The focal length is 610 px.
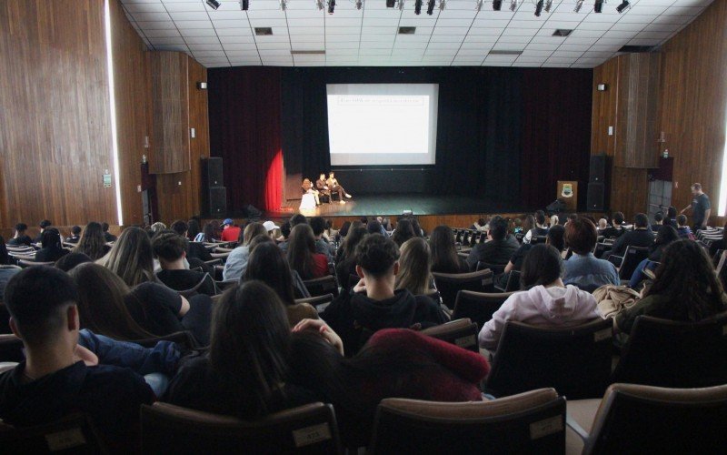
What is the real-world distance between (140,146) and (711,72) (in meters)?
11.1

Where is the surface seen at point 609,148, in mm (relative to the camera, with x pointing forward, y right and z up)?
(14672, 5952, 1903)

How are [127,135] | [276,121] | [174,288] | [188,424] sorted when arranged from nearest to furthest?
[188,424]
[174,288]
[127,135]
[276,121]

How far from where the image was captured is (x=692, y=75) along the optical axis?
12.4 m

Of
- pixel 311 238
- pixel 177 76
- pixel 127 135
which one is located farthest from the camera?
pixel 177 76

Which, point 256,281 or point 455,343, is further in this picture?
point 455,343

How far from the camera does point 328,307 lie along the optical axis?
8.61 feet

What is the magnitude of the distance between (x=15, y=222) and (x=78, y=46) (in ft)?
9.35

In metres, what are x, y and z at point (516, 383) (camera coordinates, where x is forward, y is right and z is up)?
(2.42, 0.61, -0.62)

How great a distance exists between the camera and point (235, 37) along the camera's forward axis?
12547 millimetres

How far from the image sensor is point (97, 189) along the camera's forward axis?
32.3 ft

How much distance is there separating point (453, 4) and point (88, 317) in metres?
10.2

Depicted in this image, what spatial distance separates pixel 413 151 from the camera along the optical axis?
53.7ft

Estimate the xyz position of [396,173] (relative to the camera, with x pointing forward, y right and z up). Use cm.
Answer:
(1730, 95, 154)

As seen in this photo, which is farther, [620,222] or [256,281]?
[620,222]

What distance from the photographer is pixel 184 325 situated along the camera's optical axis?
276 cm

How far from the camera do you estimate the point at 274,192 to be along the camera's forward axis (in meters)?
15.1

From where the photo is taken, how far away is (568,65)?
15.0 m

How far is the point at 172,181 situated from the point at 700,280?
40.3 feet

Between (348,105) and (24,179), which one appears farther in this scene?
(348,105)

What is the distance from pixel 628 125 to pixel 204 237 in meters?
10.4

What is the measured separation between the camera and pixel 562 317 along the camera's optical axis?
101 inches

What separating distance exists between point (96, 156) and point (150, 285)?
7.93 metres
